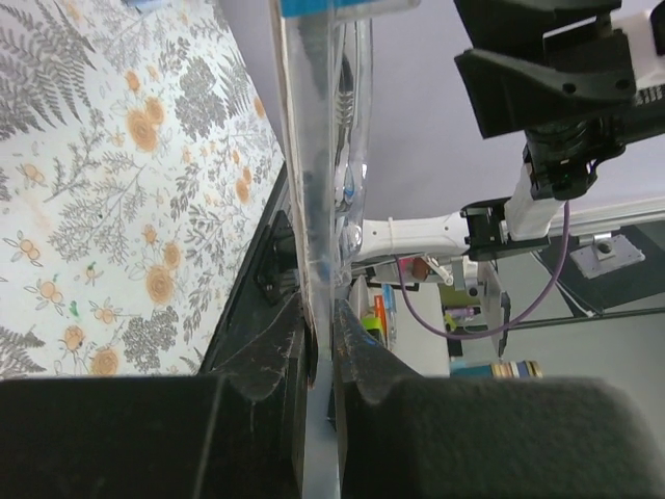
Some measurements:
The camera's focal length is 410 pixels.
**Find out if the point at <277, 361> is farther than 45 millimeters from the camera
Format: JSON**
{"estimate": true}

**The point at <380, 319> is further than the point at <43, 84> by how much (mm)? Format: JSON**
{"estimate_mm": 756}

**Are the camera and the point at <649, 281> separated by more than 370 millimeters? Format: JSON**
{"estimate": true}

**Which one is deeper in the image, the point at <82, 145> or the point at <219, 240>? Format: JSON**
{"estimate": "point at <219, 240>"}

**I'd like the distance from the camera to the point at <494, 22>. Give it in mm. Format: JSON**
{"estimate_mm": 299}

